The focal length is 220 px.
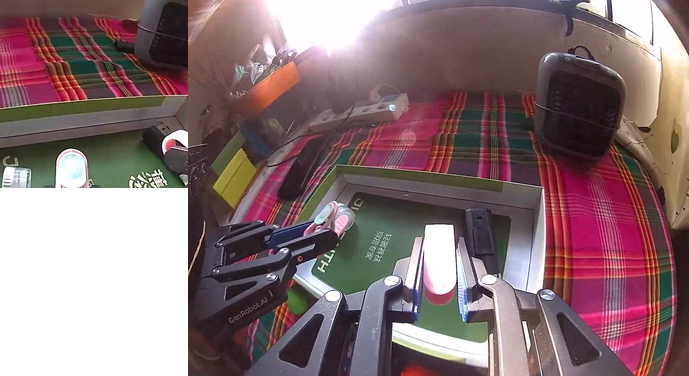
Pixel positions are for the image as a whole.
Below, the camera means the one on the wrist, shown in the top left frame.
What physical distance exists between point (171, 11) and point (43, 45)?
19.3cm

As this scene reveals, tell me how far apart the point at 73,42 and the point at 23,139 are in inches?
8.25

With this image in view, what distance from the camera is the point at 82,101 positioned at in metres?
0.192

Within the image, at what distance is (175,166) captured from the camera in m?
0.149

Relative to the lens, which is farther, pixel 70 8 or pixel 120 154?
pixel 70 8

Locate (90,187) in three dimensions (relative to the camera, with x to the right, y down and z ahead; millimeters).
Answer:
(-1, 49, 110)

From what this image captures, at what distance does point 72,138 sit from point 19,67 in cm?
12.7

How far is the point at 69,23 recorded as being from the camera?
0.411m

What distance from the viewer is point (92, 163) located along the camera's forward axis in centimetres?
18.5

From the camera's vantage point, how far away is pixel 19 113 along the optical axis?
0.570ft

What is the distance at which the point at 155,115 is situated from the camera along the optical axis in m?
0.244

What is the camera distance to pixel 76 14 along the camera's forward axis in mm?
437

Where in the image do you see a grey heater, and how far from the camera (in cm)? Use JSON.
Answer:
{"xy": [173, 28], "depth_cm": 30.4}

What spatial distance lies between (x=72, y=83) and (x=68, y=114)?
8.1 cm

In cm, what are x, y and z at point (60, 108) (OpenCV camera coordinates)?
(-2.8, 1.2, 18.7)

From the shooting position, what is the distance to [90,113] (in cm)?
20.2

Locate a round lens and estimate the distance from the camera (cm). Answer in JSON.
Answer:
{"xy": [72, 186], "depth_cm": 10.4}

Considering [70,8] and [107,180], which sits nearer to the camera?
[107,180]

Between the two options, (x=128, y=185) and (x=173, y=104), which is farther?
(x=173, y=104)
